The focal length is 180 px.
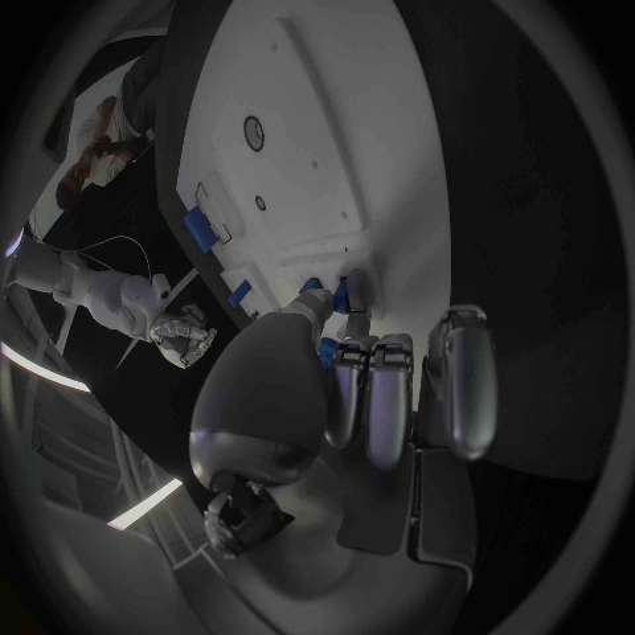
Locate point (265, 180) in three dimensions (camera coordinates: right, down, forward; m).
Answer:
(-0.041, -0.084, 0.117)

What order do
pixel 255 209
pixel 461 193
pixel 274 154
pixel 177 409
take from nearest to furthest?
pixel 461 193
pixel 274 154
pixel 255 209
pixel 177 409

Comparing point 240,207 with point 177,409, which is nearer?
point 240,207

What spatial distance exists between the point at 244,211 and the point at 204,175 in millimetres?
79

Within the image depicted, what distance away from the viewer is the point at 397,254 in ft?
0.343

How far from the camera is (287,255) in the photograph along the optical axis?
6.93 inches

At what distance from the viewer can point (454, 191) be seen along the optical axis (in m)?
0.063

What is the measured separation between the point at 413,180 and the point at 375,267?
0.054m

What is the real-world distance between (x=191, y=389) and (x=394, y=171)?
1404 mm

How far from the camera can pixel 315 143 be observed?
8.0 cm

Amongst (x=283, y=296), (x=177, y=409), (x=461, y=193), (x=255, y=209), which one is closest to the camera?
(x=461, y=193)

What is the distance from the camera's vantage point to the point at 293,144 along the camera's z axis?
0.285ft

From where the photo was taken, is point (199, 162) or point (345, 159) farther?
point (199, 162)

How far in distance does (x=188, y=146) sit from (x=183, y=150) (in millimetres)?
25

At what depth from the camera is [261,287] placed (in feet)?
0.801

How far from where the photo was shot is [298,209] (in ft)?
0.389

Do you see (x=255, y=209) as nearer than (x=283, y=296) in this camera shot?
Yes

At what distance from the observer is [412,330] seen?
13.6 centimetres

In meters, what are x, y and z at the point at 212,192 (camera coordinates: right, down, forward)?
(-0.117, -0.111, 0.156)

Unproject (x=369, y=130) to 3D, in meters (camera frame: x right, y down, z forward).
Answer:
(0.025, -0.074, 0.067)

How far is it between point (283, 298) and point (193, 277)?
51.60 inches

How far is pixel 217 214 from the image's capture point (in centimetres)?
17.1

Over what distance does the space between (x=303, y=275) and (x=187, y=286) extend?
4.533 feet
